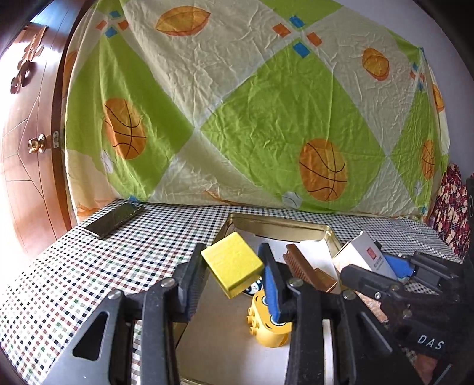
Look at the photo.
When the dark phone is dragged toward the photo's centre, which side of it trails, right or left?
left

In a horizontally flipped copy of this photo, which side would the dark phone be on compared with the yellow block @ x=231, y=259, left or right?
right

